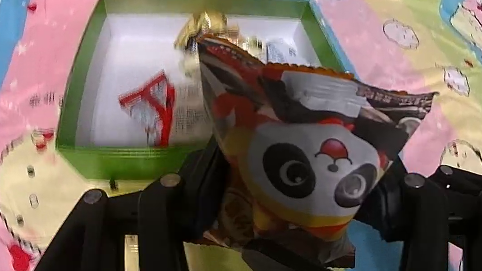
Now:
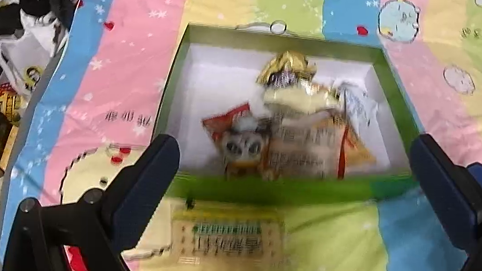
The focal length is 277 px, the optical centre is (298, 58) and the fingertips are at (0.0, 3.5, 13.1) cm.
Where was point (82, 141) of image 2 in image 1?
[9, 131]
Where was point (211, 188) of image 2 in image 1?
[132, 167]
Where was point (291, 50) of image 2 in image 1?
[208, 10]
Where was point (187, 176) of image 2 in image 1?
[106, 155]
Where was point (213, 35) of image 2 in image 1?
[130, 3]
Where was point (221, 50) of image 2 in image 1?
[140, 18]
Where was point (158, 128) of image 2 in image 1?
[68, 106]
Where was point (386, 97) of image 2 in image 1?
[316, 53]
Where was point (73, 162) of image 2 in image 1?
[3, 155]
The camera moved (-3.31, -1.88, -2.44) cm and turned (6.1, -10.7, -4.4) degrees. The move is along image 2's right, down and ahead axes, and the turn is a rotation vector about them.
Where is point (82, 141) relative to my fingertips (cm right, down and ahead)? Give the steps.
Match in image 1: (9, 131)
Lens distortion: too large to triangulate
Depth ≈ 23.1 cm
Right of the camera ≈ -24.3 cm
Down from the camera ≈ 9.4 cm
From the fingertips = (right, down, depth) − fingertips = (-24.3, 9.4, 23.1) − (0.0, 3.5, 13.1) = (-24.3, 5.9, 10.0) cm
Is that point where the fingertips would close? no
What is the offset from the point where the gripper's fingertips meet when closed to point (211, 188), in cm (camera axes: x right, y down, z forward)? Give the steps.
Match in image 1: (132, 167)
Lens distortion: too large to triangulate
Depth ≈ 21.3 cm
Right of the camera ≈ -7.5 cm
Down from the camera ≈ 11.3 cm
From the fingertips = (right, down, depth) − fingertips = (-7.5, 11.3, 21.3) − (0.0, 3.5, 13.1) = (-7.5, 7.8, 8.2) cm
Is that point where the fingertips would close? no
